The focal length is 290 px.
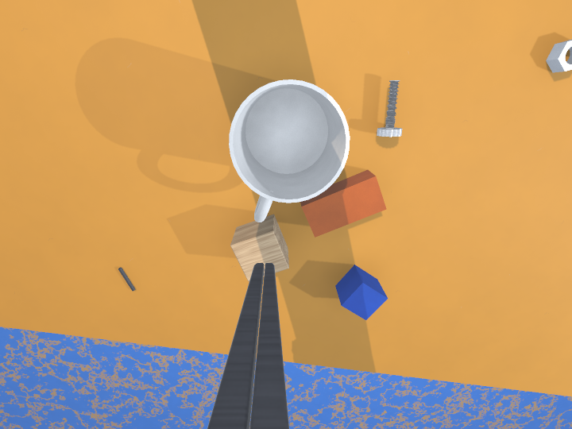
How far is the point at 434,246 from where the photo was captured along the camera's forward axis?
1.174 feet

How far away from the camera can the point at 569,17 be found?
27.0 centimetres

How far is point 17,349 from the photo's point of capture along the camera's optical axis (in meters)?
1.63

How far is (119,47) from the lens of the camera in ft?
0.89

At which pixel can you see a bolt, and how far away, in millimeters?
[391,114], 284 millimeters

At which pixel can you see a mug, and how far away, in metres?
(288, 142), 0.303 metres

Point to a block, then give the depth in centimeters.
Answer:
(344, 203), 30.3 centimeters

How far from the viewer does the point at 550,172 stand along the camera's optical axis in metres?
0.33

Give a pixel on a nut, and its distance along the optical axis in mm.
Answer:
[559,56], 270 mm

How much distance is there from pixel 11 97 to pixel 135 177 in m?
0.13

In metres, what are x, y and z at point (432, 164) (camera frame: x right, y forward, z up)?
(0.162, 0.320, 0.055)

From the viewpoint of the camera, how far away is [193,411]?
6.054 feet

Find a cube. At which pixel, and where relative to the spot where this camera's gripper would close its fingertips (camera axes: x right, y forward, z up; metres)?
(260,245), offset (-0.018, 0.177, -0.010)

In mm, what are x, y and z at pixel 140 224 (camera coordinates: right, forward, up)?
(-171, 339, -12)

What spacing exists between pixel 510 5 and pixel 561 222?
0.25 metres

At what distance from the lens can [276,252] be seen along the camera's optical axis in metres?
0.30

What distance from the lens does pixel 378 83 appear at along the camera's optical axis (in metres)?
0.29

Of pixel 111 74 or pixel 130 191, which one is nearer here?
pixel 111 74

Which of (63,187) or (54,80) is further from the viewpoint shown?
(63,187)

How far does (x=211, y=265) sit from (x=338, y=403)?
1921 millimetres

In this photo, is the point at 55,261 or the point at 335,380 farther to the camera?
the point at 335,380

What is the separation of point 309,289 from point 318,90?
0.25m
